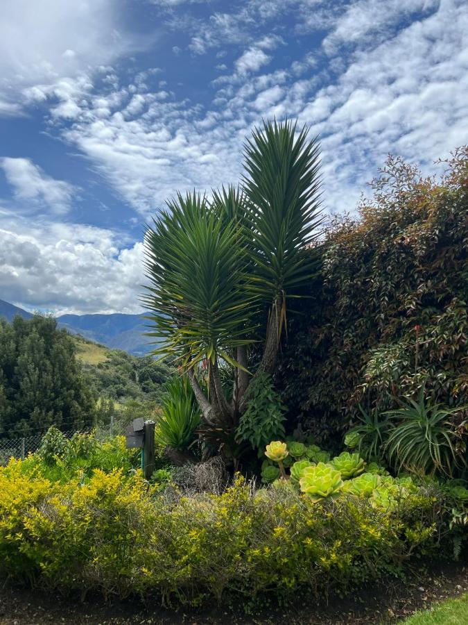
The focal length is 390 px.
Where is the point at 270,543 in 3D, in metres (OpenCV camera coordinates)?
(0.26, 1.64, 2.77)

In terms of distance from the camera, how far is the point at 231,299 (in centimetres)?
531

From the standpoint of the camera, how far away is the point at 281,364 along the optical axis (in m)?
5.79

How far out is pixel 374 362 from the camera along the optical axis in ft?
14.1

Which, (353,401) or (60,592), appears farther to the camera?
(353,401)

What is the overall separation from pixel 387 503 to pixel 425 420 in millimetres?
1023

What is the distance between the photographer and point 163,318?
6.15 meters

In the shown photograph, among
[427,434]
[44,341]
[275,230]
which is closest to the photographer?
[427,434]

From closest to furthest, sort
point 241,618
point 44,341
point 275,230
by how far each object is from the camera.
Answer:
point 241,618 < point 275,230 < point 44,341

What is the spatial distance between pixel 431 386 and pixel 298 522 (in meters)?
2.17

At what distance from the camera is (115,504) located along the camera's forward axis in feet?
9.79

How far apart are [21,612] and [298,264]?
4.50 metres

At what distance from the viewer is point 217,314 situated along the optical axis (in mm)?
5164

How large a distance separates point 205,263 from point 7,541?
11.1ft

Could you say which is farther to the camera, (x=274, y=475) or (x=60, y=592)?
(x=274, y=475)

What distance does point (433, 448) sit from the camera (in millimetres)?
3785

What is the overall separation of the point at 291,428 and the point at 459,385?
99.0 inches

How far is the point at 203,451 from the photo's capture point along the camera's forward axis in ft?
18.6

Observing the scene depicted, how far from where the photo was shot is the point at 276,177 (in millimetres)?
5441

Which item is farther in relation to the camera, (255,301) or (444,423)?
(255,301)

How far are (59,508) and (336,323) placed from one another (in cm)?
376

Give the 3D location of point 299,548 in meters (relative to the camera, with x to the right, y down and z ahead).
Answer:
(0.46, 1.68, 2.78)

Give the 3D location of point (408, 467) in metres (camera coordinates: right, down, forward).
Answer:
(1.73, 1.53, 3.85)
